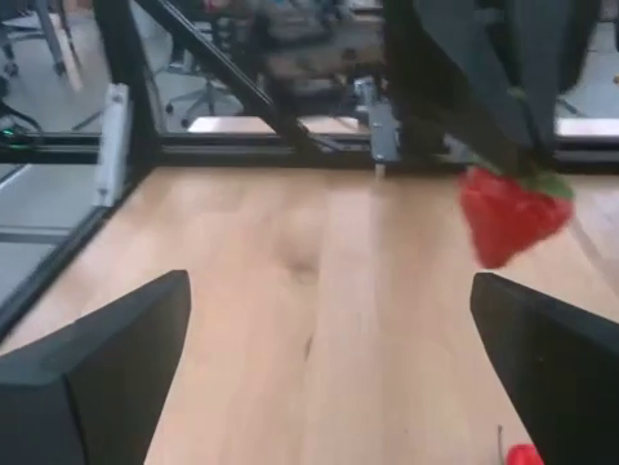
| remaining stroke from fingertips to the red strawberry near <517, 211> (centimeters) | 2.1 |
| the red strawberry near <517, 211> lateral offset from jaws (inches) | 2.3 to the right |
